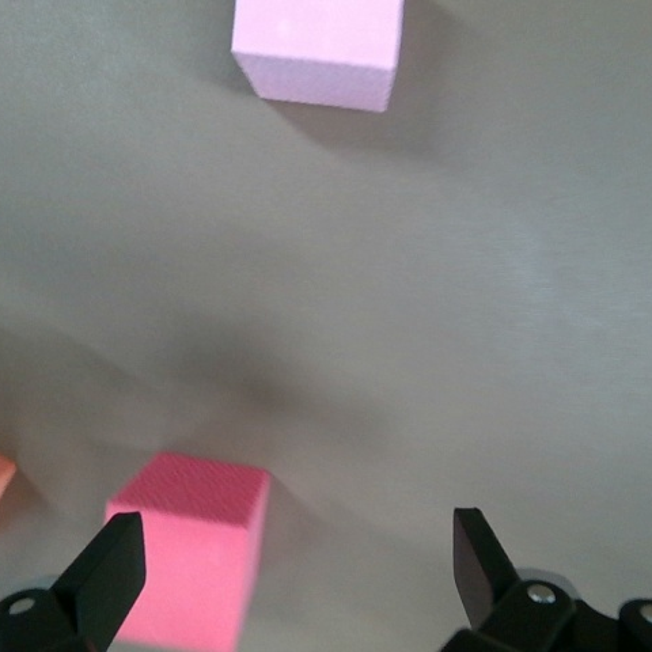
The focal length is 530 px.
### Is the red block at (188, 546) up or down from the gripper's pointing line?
down

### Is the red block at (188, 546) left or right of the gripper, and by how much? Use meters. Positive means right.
-0.048

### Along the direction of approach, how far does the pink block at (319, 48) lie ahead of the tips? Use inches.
1.8

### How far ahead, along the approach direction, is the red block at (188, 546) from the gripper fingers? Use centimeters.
4.6

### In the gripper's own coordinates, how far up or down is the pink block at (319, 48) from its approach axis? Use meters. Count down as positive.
-0.158

